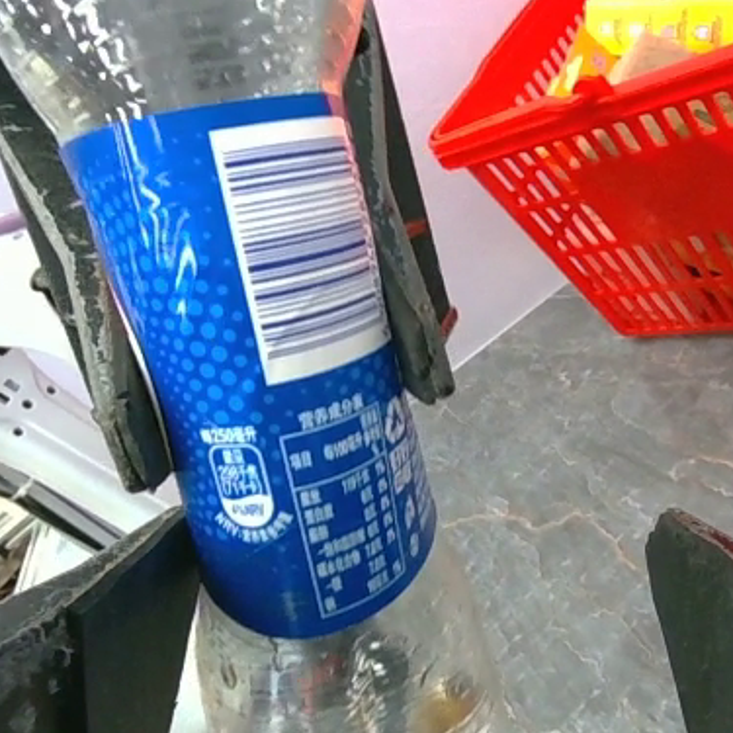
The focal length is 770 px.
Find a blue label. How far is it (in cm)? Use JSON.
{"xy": [227, 208], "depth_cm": 9.9}
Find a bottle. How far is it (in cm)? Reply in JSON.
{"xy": [182, 81], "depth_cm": 9.5}
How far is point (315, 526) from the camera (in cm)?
11.4
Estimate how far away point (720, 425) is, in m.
0.542
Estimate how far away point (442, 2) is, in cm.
68.8
